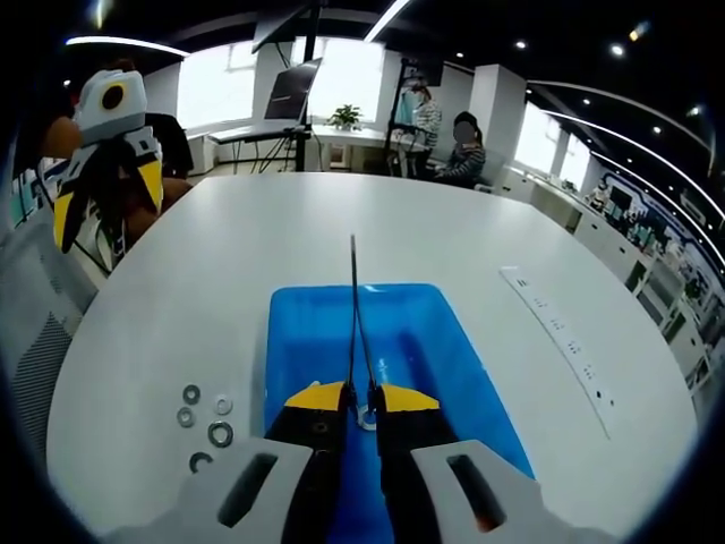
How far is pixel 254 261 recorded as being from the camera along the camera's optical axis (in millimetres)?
258

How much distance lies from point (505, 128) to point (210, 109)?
16.640 ft

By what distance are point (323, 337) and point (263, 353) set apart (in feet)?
0.16

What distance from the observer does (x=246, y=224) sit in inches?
12.78

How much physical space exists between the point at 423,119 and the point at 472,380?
1.99m

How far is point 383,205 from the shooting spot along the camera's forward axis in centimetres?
44.3

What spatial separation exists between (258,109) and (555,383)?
182.11 inches

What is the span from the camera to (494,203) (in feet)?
2.08

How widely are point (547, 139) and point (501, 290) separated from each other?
572.7 centimetres

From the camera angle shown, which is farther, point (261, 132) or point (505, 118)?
point (505, 118)

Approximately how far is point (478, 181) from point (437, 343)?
2055 millimetres

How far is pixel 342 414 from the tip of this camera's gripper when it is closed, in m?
0.05

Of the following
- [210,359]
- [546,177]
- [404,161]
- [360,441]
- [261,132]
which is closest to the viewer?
[360,441]

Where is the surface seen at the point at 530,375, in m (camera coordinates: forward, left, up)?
(0.173, -0.159, -0.095)

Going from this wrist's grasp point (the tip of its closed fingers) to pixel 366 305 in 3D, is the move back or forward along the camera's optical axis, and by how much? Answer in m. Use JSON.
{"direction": "forward", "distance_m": 0.048}

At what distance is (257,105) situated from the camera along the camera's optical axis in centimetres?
303.7

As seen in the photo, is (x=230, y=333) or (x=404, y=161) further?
(x=404, y=161)

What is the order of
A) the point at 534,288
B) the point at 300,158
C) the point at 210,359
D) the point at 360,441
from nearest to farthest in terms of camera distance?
the point at 360,441 → the point at 210,359 → the point at 534,288 → the point at 300,158

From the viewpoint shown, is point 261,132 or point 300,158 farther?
point 300,158

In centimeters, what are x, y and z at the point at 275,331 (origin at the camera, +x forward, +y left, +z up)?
(13.4, 5.3, -3.3)

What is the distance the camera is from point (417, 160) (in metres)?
2.04

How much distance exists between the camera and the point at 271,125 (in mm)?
634

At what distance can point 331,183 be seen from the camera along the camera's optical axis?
0.53 meters

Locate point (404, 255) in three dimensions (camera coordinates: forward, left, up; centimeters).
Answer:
(30.8, -5.3, 2.7)

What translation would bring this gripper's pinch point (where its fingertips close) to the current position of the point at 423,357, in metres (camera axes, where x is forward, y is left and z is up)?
(0.053, -0.043, -0.003)

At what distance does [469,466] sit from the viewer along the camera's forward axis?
4.5 cm

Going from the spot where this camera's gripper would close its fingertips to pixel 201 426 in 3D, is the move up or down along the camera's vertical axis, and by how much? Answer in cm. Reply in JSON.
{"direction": "down", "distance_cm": 3.9}
